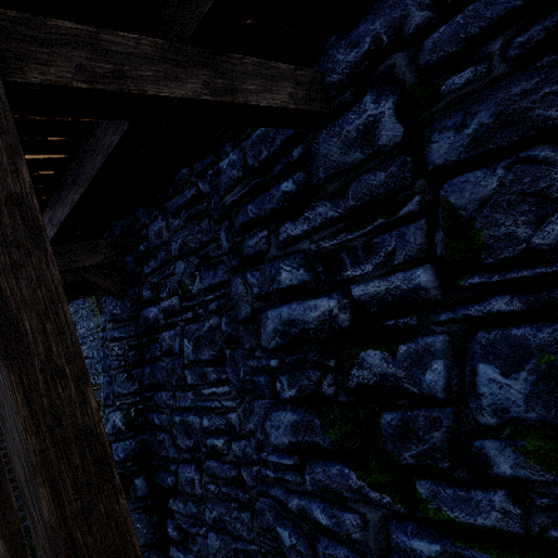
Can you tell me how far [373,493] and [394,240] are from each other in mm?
1736

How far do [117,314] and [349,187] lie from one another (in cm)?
402

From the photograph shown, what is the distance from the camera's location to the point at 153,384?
527cm

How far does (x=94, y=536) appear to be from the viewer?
127 cm

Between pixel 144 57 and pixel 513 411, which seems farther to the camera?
pixel 513 411

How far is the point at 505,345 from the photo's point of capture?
2.27 metres

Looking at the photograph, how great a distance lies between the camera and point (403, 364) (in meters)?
2.68

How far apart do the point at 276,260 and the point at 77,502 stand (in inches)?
98.9

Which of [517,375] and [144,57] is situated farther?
[517,375]

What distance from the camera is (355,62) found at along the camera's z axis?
2821 mm

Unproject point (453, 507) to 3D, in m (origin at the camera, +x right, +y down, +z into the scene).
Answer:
(1.01, 1.34, 2.43)

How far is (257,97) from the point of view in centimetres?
250

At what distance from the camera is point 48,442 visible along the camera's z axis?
123 cm

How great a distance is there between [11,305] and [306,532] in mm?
3098

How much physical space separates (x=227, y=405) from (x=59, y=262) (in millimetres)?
2935

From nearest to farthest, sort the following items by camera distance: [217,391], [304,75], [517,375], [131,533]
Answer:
1. [131,533]
2. [517,375]
3. [304,75]
4. [217,391]

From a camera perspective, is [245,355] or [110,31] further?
[245,355]

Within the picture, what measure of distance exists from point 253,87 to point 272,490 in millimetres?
3294

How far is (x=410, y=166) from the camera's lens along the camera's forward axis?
8.53 ft

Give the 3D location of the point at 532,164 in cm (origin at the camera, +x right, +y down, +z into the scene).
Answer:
(126, -57, 218)

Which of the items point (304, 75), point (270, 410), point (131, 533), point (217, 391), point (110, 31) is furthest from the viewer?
point (217, 391)

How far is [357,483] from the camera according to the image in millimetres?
2902

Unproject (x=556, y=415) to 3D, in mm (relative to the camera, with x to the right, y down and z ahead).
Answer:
(1344, 673, 2098)
